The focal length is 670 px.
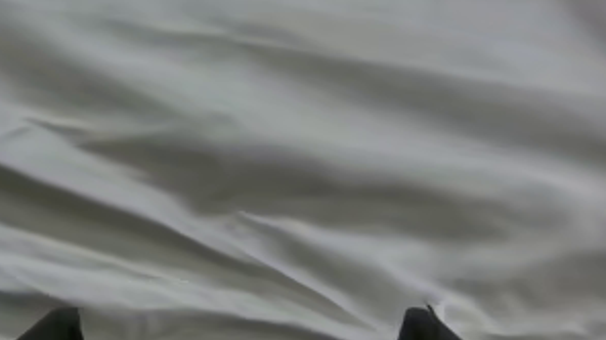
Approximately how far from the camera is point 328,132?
190 millimetres

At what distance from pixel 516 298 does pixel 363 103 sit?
86 millimetres

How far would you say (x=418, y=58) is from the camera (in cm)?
17.2

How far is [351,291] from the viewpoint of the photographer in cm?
22.9

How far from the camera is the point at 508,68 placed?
0.171 metres

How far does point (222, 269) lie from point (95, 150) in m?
0.060

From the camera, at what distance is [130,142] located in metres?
0.202

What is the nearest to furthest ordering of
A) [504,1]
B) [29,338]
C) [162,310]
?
1. [29,338]
2. [504,1]
3. [162,310]

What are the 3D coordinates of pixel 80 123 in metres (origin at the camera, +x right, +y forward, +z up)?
(-0.069, 0.200, 0.014)

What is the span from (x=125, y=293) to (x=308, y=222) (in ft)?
0.263

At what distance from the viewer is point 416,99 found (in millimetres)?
180

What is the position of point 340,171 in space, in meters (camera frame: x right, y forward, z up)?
(0.011, 0.198, 0.000)

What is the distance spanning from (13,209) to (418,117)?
0.143 meters

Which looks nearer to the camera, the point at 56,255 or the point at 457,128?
the point at 457,128

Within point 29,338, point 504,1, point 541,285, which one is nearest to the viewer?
point 29,338

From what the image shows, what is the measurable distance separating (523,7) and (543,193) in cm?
5.8

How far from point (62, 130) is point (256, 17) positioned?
76 millimetres

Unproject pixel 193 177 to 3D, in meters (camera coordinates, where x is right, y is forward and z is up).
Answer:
(-0.035, 0.207, -0.002)

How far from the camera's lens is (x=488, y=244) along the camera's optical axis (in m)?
0.209

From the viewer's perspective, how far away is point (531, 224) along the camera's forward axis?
20.1cm

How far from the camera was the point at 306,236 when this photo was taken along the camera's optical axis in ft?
0.710

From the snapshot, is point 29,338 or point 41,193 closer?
point 29,338

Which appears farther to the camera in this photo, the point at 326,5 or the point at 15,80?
the point at 15,80
